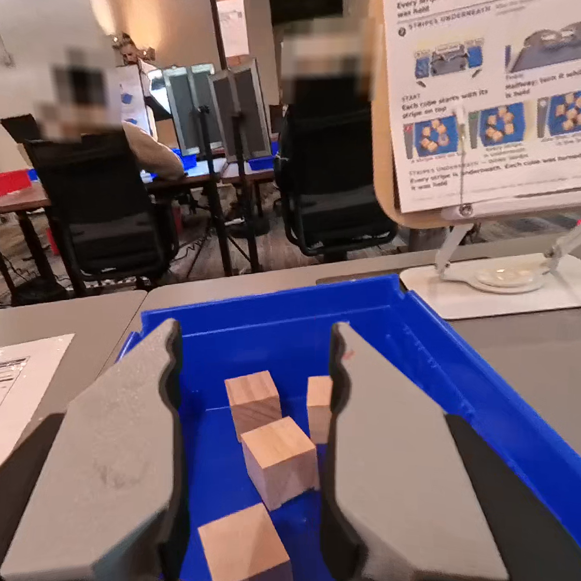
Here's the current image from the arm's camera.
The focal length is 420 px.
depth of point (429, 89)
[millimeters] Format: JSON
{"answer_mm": 424}
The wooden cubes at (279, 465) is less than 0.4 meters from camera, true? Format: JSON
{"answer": true}
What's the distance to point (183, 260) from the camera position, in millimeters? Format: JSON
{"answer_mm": 3384}
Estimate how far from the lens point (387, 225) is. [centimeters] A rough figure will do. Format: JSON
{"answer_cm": 214}
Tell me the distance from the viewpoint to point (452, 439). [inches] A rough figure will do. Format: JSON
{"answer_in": 3}
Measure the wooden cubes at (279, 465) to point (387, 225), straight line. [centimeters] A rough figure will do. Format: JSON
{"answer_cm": 198}
